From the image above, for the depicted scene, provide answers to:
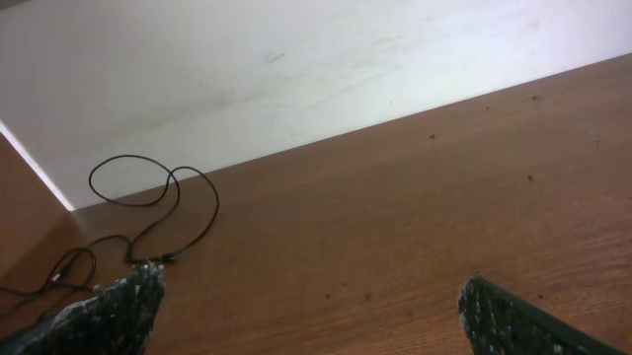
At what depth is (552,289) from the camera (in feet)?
0.820

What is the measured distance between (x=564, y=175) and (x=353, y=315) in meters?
0.285

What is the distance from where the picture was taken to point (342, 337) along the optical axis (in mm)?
265

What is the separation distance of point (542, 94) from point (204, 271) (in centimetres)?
59.5

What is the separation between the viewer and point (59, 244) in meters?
0.560

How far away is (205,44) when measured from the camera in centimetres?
53.9

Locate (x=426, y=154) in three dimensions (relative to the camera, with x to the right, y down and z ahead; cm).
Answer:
(16.2, -3.5, 47.4)

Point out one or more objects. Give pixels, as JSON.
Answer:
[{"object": "cables", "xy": [144, 201]}]

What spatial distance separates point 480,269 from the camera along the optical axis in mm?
284

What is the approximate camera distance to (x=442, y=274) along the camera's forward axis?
11.43 inches

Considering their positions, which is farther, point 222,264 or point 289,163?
point 289,163

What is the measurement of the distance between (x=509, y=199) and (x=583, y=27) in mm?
433

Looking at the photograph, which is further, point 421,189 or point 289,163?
point 289,163

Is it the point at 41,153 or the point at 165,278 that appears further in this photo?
the point at 41,153

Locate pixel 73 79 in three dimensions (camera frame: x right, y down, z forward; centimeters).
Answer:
(-42.7, -17.3, 55.7)

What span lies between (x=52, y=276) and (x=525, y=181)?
657mm

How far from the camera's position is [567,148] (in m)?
0.394

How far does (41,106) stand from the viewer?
0.578m
